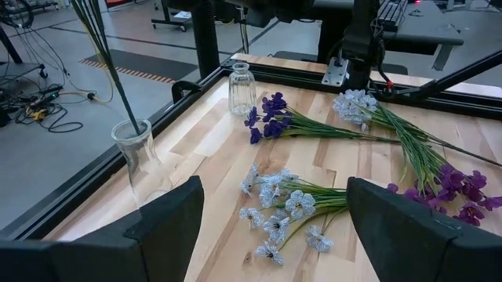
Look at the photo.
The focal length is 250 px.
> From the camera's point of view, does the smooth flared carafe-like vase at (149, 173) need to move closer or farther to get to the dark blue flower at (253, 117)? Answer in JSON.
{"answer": "farther"}
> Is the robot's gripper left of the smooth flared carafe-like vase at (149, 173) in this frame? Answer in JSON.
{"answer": false}
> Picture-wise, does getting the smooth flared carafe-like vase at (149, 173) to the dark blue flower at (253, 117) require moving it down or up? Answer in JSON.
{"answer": "up"}
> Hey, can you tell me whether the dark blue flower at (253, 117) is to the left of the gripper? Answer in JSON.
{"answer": true}
